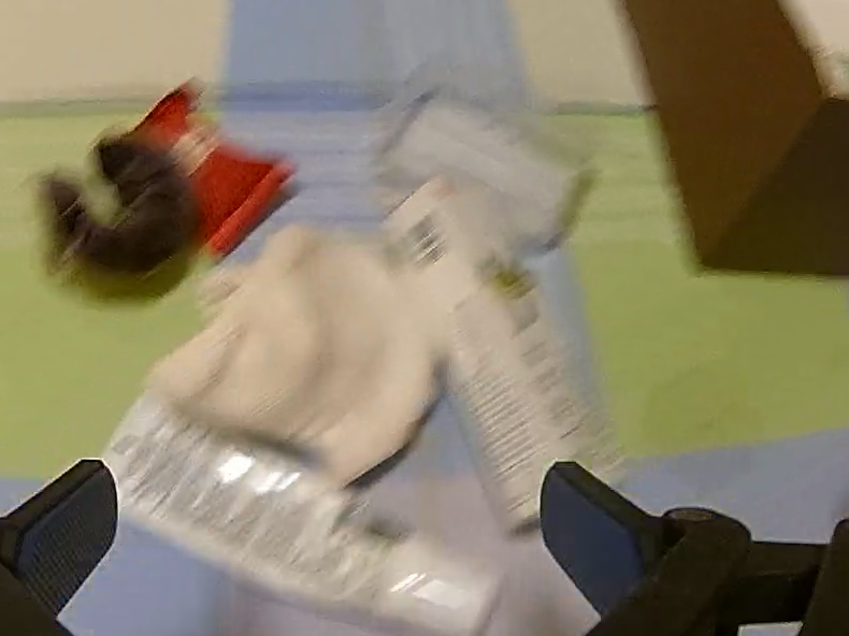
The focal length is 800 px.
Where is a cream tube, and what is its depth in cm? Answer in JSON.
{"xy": [253, 511], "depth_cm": 26.3}
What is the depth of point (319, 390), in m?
0.25
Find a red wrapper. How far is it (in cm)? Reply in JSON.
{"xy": [234, 187], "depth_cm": 31.3}
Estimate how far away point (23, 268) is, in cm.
30.6
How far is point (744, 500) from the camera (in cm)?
27.7
